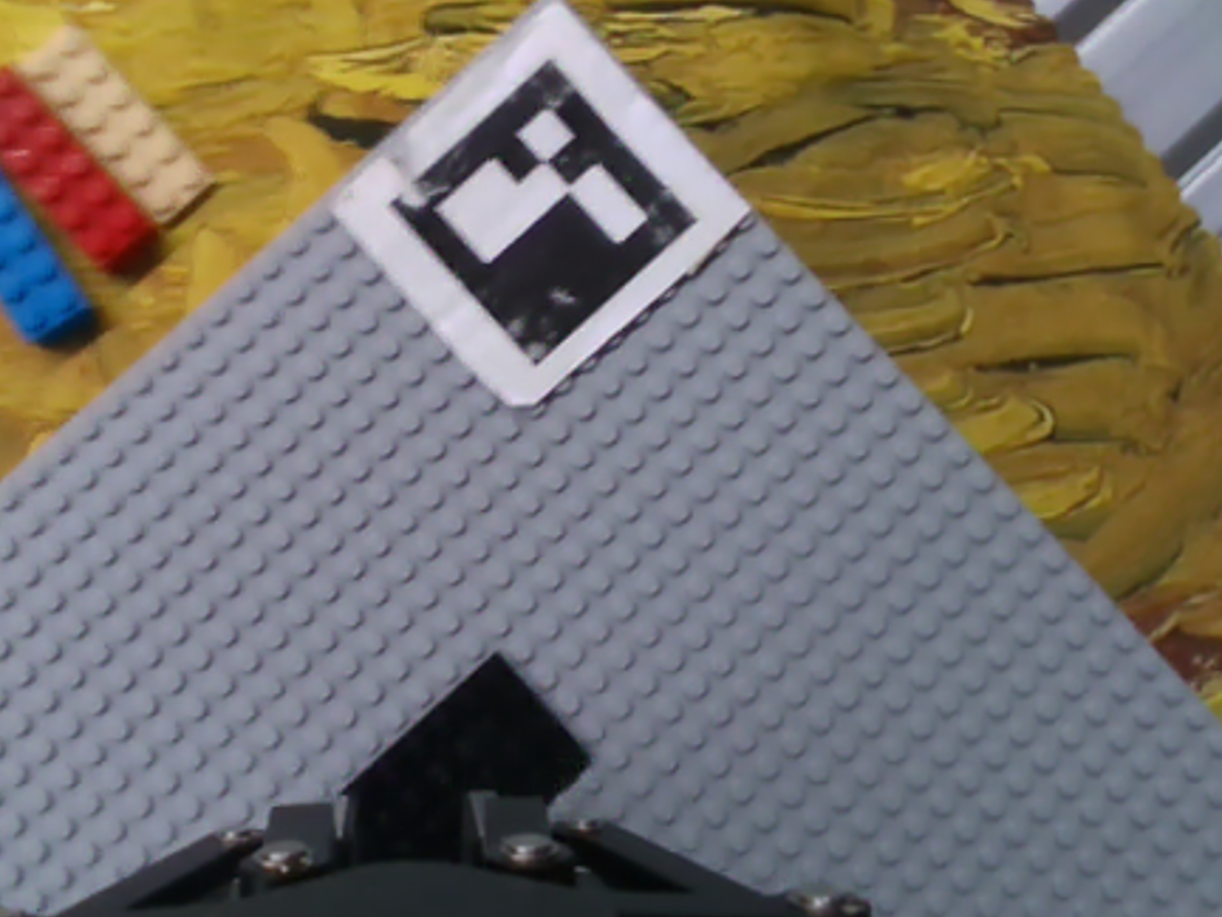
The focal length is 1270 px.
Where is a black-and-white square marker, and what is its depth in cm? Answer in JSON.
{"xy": [538, 208], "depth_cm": 28.8}
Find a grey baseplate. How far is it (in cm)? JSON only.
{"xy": [883, 720], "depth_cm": 28.3}
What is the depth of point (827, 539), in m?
0.285
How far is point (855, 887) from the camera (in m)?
0.281
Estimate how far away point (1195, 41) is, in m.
0.293
